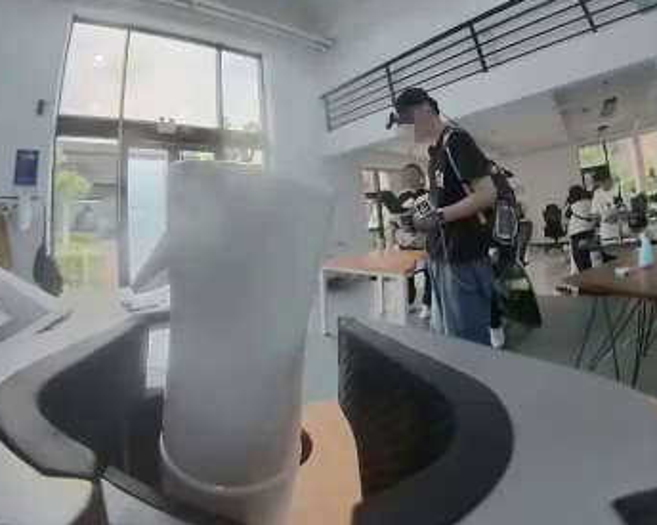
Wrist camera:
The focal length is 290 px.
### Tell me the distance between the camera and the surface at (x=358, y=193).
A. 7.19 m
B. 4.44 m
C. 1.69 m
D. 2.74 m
A

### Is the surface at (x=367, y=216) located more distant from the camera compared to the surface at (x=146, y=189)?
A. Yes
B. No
A

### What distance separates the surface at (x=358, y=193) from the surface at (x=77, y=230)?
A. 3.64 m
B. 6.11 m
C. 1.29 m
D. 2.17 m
B

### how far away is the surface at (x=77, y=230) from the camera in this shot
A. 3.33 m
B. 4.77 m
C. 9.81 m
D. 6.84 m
A

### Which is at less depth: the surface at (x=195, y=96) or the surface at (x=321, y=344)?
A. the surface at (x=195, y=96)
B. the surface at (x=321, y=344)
B

